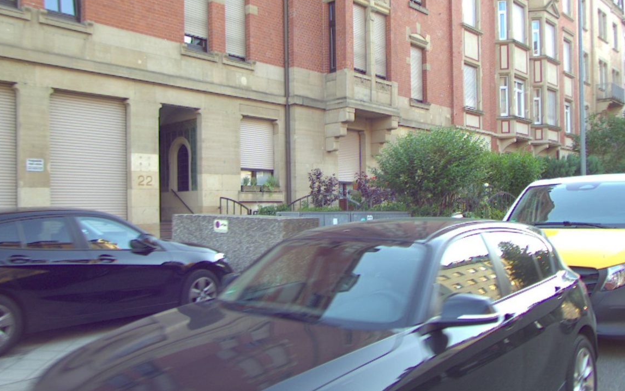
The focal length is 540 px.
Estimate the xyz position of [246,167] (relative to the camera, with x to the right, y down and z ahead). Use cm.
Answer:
(-187, -75, 1501)

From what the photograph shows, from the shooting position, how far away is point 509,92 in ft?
89.8

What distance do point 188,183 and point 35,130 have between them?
4703 millimetres

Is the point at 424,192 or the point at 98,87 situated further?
the point at 98,87

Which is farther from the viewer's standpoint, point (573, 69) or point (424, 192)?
point (573, 69)

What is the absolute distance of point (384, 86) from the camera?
58.5ft

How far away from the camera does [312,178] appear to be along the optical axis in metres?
16.2

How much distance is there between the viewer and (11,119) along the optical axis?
10.2 meters

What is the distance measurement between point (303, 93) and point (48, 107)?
297 inches

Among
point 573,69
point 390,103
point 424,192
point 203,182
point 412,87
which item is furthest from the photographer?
point 573,69

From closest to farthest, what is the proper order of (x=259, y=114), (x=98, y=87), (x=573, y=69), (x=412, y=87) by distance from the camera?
(x=98, y=87) < (x=259, y=114) < (x=412, y=87) < (x=573, y=69)

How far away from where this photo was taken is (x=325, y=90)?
55.2 feet

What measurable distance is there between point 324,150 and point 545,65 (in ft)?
61.9

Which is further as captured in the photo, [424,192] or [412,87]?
[412,87]

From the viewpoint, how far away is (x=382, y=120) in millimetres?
18381

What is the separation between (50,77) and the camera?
1056 centimetres

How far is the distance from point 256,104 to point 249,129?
688 millimetres

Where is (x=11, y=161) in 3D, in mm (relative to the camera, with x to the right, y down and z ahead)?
(-5978, -644, 10127)

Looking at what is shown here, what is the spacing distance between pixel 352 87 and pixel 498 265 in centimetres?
1270

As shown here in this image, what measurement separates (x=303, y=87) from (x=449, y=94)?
33.3 ft

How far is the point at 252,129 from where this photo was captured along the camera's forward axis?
15199 mm

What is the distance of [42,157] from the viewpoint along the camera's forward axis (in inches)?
409

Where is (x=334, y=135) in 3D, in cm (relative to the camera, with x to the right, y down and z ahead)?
(64, -175, 1672)
